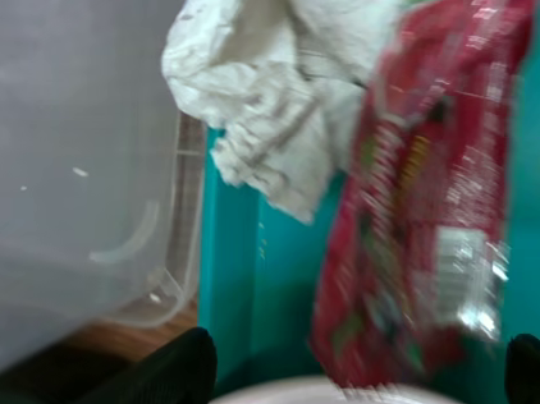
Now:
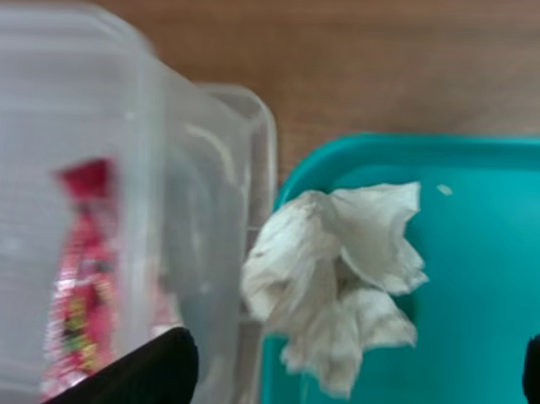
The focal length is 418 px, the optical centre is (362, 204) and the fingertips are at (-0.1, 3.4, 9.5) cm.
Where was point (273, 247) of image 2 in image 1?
[205, 5]
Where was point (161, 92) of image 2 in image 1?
out of view
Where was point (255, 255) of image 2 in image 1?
[182, 18]
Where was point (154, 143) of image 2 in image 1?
out of view
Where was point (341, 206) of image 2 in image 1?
out of view
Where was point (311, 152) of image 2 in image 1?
out of view
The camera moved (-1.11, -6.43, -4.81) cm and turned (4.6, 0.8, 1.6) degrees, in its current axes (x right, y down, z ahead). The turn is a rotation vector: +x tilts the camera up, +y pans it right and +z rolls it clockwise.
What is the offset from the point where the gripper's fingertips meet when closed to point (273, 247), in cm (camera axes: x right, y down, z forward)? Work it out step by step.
Match in image 1: (205, 5)
Lens distortion: small
With the camera's turn undone = (205, 5) rotated by (-4.6, -0.8, -1.6) degrees = (199, 48)
Parallax in y = 48 − 247 = -199 px
Pixels from centre = 48 − 204 = -156 px
Depth = (focal length × move down − pixels from centre × move ahead) ÷ parallax = (418 × (-6.43) − (-156) × (-4.81)) ÷ (-199) = (-2687.74 − 750.36) ÷ (-199) = -3438.1 ÷ (-199) = 17.3 cm
Right of the camera = (x − centre x) × depth ÷ focal length = (273 − 362) × 17.3 ÷ 418 = -3.7 cm
Down from the camera = (y − centre y) × depth ÷ focal length = (247 − 204) × 17.3 ÷ 418 = 1.8 cm
Offset = (right, down, depth) − fingertips = (-3.7, 1.8, 17.3) − (-0.1, 3.4, 9.5) = (-3.6, -1.6, 7.8) cm
Would the fingertips close on that exact spot? no
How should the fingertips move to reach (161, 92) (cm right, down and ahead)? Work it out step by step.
Match in image 1: out of view, so can't triangulate
Depth by eye ≈ 21.5 cm
Right of the camera = (x − centre x) × depth ÷ focal length = (161 − 362) × 21.5 ÷ 418 = -10.3 cm
Down from the camera = (y − centre y) × depth ÷ focal length = (92 − 204) × 21.5 ÷ 418 = -5.8 cm
Offset = (right, down, depth) − fingertips = (-10.3, -5.8, 21.5) − (-0.1, 3.4, 9.5) = (-10.2, -9.2, 12.0) cm
Would the fingertips close on that exact spot? no
